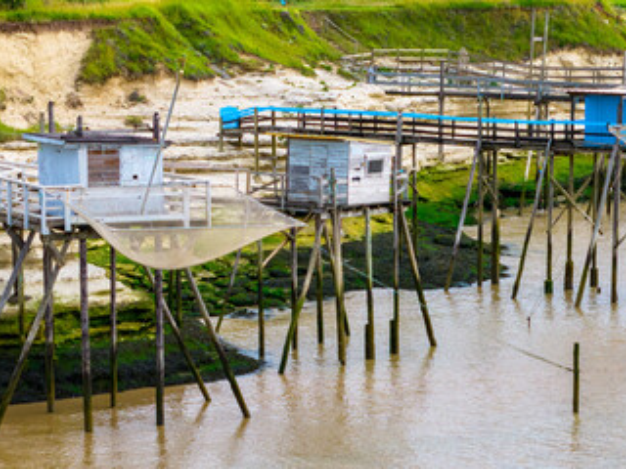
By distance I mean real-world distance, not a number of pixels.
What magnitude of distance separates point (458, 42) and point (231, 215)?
47.0 m

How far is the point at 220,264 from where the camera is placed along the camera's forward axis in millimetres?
38619

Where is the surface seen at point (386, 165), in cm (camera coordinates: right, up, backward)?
(166, 158, -3390)

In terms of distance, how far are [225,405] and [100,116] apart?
69.4ft

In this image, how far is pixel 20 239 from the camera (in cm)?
2808

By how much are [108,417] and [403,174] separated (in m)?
9.55

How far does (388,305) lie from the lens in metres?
37.2

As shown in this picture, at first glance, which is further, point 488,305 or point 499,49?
point 499,49

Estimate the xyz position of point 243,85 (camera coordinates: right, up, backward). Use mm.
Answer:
(-2448, 5291, -53187)

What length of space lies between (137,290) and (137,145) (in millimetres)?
6546

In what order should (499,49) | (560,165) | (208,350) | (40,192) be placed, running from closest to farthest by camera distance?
(40,192)
(208,350)
(560,165)
(499,49)

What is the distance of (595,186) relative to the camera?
143 feet

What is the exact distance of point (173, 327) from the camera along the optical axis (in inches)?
1102

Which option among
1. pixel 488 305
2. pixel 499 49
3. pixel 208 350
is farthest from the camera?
pixel 499 49

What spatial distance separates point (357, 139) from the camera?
33.0m

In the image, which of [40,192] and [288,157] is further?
[288,157]

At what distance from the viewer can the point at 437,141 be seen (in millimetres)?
38528

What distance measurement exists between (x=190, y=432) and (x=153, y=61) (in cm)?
2637

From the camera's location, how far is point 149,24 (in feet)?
178

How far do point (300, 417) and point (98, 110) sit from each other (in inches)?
910

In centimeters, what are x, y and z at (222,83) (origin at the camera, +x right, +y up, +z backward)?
(-317, 531, -5270)

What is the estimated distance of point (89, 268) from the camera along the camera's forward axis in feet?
102

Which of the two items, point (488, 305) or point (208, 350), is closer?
point (208, 350)
